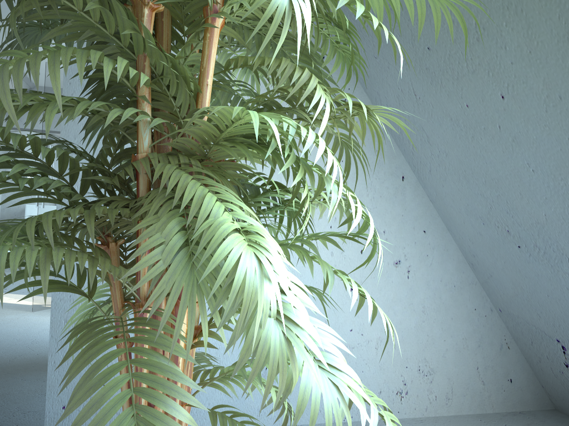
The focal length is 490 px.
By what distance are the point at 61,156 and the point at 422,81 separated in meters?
1.30

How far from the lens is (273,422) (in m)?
2.00

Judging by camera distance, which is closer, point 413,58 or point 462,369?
point 413,58

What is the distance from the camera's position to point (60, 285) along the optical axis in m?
0.85

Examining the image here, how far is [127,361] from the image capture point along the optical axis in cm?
66

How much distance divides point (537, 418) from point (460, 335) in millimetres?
507

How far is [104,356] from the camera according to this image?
65 cm

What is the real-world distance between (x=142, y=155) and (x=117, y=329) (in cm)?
32

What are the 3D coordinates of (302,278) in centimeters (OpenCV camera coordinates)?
(7, 27, 204)

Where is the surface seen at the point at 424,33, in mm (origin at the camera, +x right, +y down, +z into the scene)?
(446, -574, 1574)

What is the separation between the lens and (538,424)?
84.9 inches

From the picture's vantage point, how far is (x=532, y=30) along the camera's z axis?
48.4 inches

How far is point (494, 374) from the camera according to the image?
7.43 ft

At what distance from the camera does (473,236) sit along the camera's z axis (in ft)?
6.73

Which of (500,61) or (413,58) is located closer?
(500,61)

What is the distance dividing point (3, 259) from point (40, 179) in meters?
0.18

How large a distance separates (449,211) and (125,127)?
1.58 m

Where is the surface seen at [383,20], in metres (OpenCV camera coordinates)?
(0.34, -0.67, 1.71)

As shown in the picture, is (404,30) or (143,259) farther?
(404,30)

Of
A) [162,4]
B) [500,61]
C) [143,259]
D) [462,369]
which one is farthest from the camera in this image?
[462,369]

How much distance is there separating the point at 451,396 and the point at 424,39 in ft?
5.07

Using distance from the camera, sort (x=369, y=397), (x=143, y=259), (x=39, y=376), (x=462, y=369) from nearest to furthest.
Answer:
(x=143, y=259) → (x=369, y=397) → (x=39, y=376) → (x=462, y=369)

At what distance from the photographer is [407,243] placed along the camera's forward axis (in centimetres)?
216
